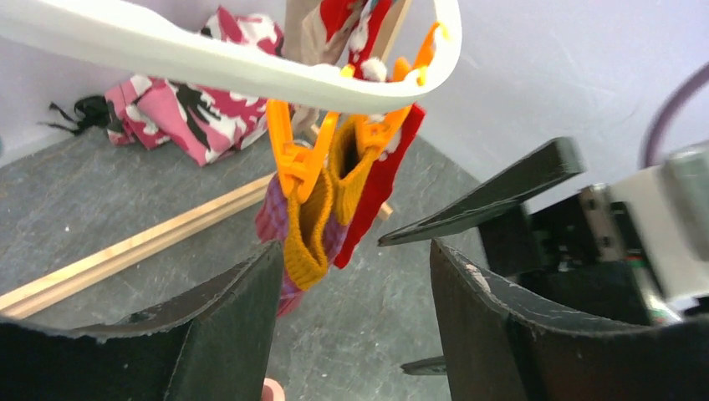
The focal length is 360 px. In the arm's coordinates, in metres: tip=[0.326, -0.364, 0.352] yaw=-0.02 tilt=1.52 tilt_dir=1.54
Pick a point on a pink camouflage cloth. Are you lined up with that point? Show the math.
Pink camouflage cloth: pixel (163, 110)
Where the gripper would land, going straight down: (277, 386)
Error right in the picture ~ -0.201 m
Error up in the picture ~ 0.314 m
Picture right, in the arm's axes = (cos(yaw), sin(yaw)) = (cos(-0.02), sin(-0.02)) = (1.000, -0.020)
Picture up, in the arm's axes = (-sin(yaw), cos(yaw)) = (0.020, 1.000)
Move = error right * picture right + error up * picture up = -0.201 * (1.000, -0.020) + 0.314 * (0.020, 1.000) = (-0.195, 0.318) m
New position = tip + move = (0.326, -0.364) + (-0.195, 0.318) = (0.131, -0.046) m
Distance to move = sqrt((-0.195)**2 + 0.318**2) = 0.373 m
Lined up (within 0.02 m)? 0.373 >= 0.02, so no
